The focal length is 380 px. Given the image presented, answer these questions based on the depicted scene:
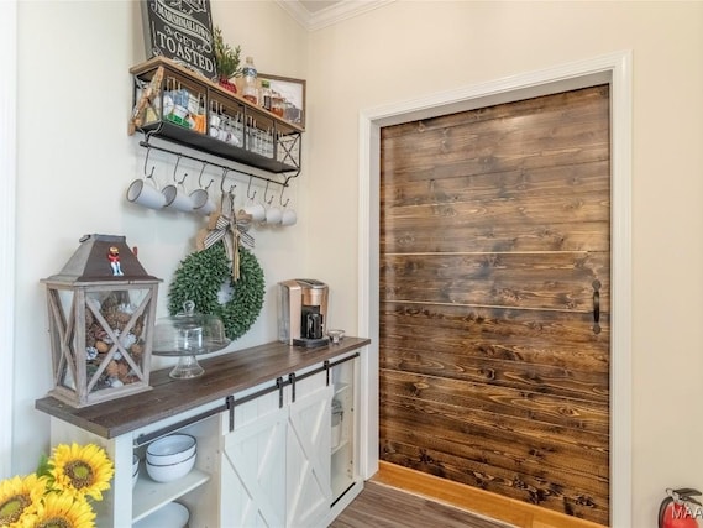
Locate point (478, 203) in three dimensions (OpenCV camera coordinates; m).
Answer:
(0.68, -0.32, 2.02)

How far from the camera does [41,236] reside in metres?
1.25

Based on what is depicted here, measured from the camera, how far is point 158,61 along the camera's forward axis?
1365 millimetres

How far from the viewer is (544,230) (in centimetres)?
186

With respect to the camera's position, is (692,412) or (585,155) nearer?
(692,412)

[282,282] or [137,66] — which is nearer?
[137,66]

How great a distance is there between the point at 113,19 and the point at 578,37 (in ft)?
6.31

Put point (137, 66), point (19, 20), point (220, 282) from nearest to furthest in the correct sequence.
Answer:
point (19, 20) → point (137, 66) → point (220, 282)

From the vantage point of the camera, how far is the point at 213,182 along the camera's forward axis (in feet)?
5.98

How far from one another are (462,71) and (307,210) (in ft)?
3.80

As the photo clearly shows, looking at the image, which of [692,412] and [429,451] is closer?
[692,412]

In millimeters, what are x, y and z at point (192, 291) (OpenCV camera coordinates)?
(-671, 114, 1613)

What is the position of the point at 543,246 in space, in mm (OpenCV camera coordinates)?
(943, -85, 1865)

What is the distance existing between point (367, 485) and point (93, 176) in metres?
2.02

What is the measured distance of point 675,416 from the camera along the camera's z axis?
4.98ft

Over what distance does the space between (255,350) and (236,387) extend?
0.58 metres

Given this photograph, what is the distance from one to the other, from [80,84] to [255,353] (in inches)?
49.9

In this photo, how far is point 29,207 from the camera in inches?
48.3

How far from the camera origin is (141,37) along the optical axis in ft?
5.05

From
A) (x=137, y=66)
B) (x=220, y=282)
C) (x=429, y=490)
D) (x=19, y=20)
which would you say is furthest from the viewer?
(x=429, y=490)

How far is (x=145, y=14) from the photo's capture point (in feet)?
4.83

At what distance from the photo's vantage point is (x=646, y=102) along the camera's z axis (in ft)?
5.11

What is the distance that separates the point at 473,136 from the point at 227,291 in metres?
1.50
